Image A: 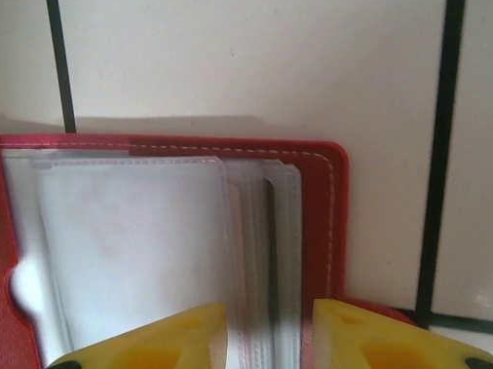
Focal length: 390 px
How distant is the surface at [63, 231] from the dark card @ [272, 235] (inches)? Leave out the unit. 2.3
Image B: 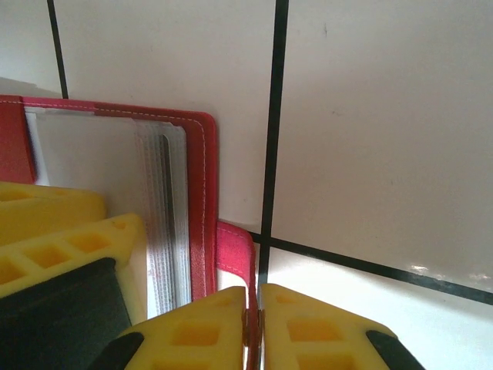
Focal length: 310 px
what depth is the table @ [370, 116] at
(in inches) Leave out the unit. 3.4
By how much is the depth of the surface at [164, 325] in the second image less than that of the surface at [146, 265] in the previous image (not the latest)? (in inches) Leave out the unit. 1.4
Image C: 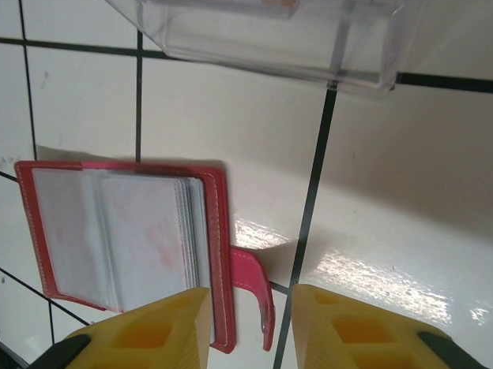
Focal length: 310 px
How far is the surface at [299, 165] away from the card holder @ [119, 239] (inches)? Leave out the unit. 4.7
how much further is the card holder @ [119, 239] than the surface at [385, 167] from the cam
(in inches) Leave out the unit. 2.7
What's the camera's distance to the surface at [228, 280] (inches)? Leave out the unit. 6.3
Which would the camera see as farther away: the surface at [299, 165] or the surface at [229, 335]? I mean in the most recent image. surface at [229, 335]
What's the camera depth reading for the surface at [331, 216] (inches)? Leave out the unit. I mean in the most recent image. 5.2
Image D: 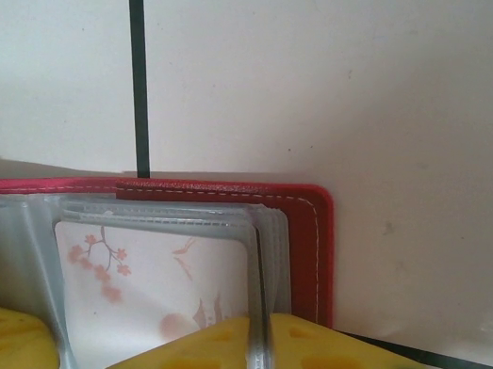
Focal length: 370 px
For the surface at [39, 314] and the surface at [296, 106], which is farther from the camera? surface at [39, 314]
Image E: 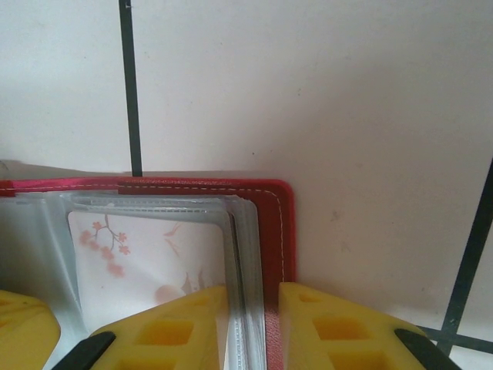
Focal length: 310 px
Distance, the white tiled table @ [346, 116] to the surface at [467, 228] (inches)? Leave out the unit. 1.7
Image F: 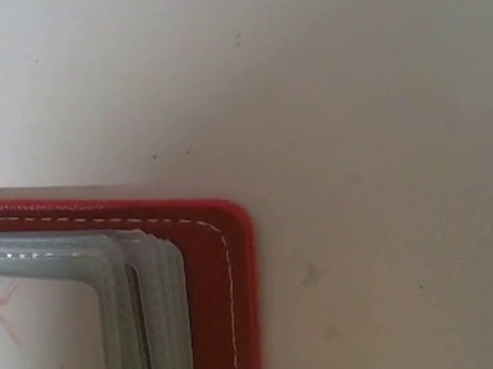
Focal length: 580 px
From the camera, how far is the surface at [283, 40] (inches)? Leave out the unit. 3.1
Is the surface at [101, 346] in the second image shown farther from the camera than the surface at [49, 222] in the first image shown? nope
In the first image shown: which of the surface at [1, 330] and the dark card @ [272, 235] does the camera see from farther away surface at [1, 330]
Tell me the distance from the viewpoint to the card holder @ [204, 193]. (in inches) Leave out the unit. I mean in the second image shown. 4.5
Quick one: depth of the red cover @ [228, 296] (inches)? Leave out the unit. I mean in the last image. 3.5
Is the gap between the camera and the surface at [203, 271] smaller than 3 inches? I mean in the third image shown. nope
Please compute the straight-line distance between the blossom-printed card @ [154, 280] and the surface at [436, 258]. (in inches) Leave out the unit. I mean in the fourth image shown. 2.7
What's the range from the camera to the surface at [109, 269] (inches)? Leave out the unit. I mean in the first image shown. 4.2
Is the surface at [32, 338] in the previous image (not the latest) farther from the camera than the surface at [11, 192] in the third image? nope
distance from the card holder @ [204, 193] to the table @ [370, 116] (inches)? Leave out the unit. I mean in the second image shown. 2.4
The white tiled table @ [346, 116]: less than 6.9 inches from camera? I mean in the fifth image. yep
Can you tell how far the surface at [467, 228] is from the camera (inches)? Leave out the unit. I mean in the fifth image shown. 3.0
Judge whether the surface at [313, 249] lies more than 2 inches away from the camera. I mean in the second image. yep
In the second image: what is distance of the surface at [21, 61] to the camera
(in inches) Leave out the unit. 5.5
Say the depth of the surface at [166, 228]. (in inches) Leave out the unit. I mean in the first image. 3.9
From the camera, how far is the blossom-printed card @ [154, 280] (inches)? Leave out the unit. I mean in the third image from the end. 3.9
